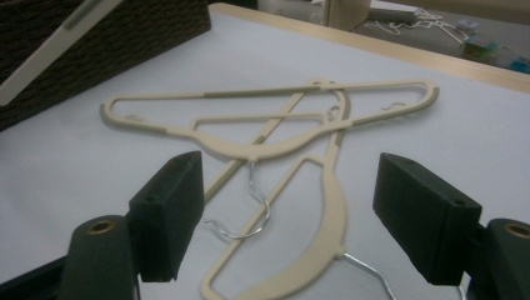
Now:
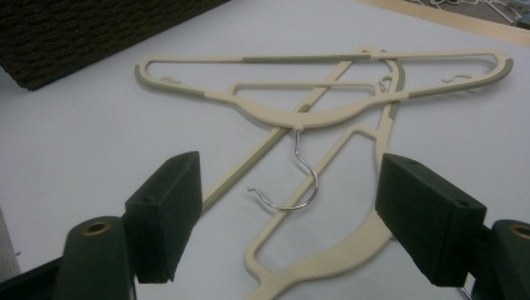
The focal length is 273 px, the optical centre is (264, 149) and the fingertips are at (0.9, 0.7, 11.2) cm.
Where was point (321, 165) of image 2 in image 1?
[274, 193]
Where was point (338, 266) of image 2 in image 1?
[286, 288]
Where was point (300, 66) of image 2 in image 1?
[257, 100]
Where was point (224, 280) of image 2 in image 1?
out of view
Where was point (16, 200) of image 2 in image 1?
out of view
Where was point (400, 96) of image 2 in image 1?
[345, 125]
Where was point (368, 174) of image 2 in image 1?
[316, 200]
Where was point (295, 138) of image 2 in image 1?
[250, 169]
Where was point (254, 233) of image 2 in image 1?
[210, 262]
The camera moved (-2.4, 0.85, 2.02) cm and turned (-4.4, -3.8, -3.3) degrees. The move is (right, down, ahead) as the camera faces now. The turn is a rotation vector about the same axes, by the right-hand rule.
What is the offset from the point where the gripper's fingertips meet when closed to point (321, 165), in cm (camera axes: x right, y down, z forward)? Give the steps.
In image 1: (274, 193)
Lens distortion: small
With the camera's turn undone = (274, 193) rotated by (4.4, 3.8, 3.3) degrees = (290, 173)
Shift in x = 290 − 321 = -31 px
Pixels from centre = 290 − 264 = 26 px
Depth = (focal length × move right − pixels from centre × move ahead) / shift = (273 × (-2.4) − 26 × 2.02) / (-31) = (-655.2 − 52.52) / (-31) = -707.72 / (-31) = 22.8 cm
Right of the camera = (x − centre x) × depth / focal length = (321 − 264) × 22.8 / 273 = 4.8 cm
Down from the camera = (y − centre y) × depth / focal length = (165 − 149) × 22.8 / 273 = 1.3 cm
Offset = (right, down, depth) − fingertips = (4.8, 1.3, 22.8) − (0.9, 0.7, 11.2) = (3.9, 0.6, 11.6) cm
If I closed now, would that point be between the fingertips? no
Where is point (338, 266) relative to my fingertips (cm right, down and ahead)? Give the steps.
In image 1: (286, 288)
Lens distortion: small
With the camera's turn undone = (286, 288) rotated by (4.4, 3.8, 3.3) degrees = (296, 265)
Shift in x = 296 − 338 = -42 px
Pixels from centre = 296 − 264 = 32 px
Depth = (focal length × move right − pixels from centre × move ahead) / shift = (273 × (-2.4) − 32 × 2.02) / (-42) = (-655.2 − 64.64) / (-42) = -719.84 / (-42) = 17.1 cm
Right of the camera = (x − centre x) × depth / focal length = (338 − 264) × 17.1 / 273 = 4.6 cm
Down from the camera = (y − centre y) × depth / focal length = (266 − 149) × 17.1 / 273 = 7.3 cm
Offset = (right, down, depth) − fingertips = (4.6, 7.3, 17.1) − (0.9, 0.7, 11.2) = (3.7, 6.6, 5.9) cm
If I closed now, would that point be between the fingertips? no
